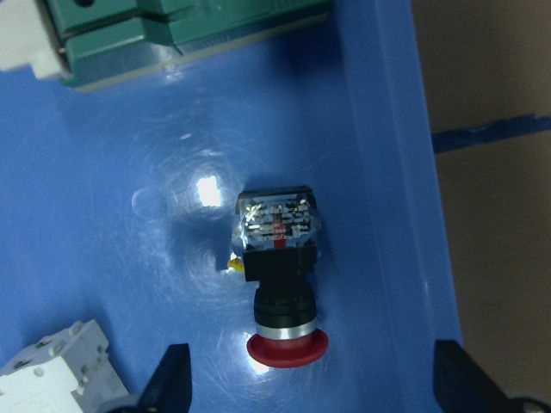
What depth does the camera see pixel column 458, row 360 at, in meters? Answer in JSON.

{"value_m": 0.122}

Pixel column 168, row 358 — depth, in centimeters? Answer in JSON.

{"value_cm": 12.8}

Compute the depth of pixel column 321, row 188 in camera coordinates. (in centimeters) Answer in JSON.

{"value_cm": 20.6}

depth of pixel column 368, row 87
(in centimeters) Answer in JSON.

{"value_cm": 18.4}

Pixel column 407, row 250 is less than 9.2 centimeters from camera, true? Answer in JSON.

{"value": false}

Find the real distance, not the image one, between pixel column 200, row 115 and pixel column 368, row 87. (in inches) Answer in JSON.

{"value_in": 3.2}

